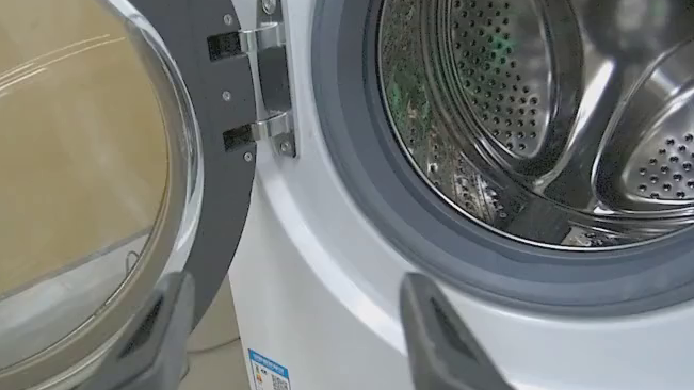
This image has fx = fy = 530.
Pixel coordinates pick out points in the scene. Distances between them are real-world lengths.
Question: how far between the spot at pixel 356,28 and the spot at pixel 657,20
Answer: Roughly 0.389 m in a straight line.

Question: how far between the spot at pixel 372,153 and the spot at pixel 390,175
Answer: Roughly 0.025 m in a straight line.

Question: how far between the spot at pixel 301,318 and the spot at pixel 336,353
Answer: Roughly 0.053 m in a straight line.

Question: How far away from the viewer does the spot at pixel 301,318 sit?
Answer: About 0.547 m.

Question: Estimate the distance from the camera to the spot at pixel 372,153.
Answer: Around 0.462 m.

Question: Report the depth value at the spot at pixel 356,28.
Answer: About 0.429 m from the camera.

Question: Of the spot at pixel 651,196 and the spot at pixel 336,353, which lies nearer to the camera?
Answer: The spot at pixel 336,353.

Question: What distance is the spot at pixel 390,175 from the camera at?
Answer: About 0.469 m from the camera.

